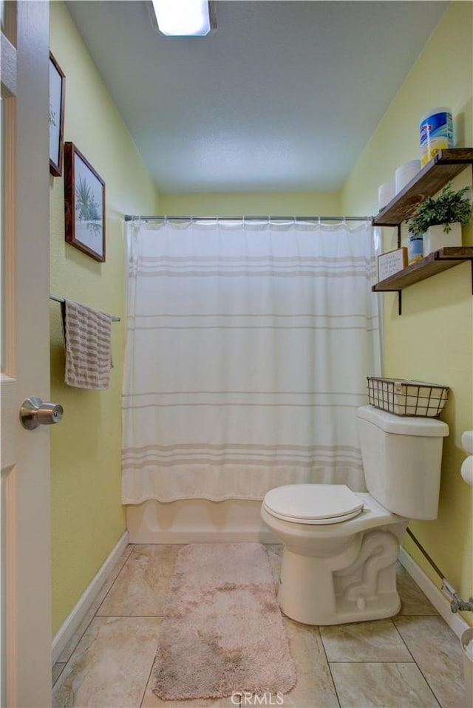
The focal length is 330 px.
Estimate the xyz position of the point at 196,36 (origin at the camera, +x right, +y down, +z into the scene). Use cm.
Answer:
(-16, -130, 136)

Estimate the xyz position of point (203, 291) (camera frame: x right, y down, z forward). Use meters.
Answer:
(-0.19, -0.36, 1.92)

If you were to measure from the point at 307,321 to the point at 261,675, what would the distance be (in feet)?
5.01

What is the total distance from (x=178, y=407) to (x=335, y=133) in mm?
1834

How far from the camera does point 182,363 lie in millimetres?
1905

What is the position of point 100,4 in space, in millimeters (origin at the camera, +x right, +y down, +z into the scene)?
(-513, -1316, 1248)

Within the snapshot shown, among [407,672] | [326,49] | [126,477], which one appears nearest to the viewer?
[407,672]

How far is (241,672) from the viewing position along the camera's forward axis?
3.66 feet

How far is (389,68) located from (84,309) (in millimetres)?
1731

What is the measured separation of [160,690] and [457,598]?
3.40 feet

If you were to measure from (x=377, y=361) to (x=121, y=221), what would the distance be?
1653 millimetres

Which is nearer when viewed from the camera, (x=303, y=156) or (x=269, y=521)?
(x=269, y=521)

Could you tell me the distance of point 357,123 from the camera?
1852 millimetres

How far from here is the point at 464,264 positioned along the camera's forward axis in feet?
3.95

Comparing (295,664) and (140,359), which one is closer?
(295,664)

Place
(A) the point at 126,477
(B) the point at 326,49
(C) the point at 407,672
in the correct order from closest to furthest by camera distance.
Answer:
(C) the point at 407,672, (B) the point at 326,49, (A) the point at 126,477

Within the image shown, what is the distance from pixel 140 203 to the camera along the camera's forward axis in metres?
2.15

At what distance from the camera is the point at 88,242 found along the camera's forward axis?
1411mm

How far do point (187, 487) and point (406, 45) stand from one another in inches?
93.1

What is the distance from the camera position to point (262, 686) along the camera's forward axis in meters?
1.08

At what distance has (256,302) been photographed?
1920 millimetres

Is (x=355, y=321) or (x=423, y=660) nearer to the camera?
(x=423, y=660)

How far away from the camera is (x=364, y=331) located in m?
1.92
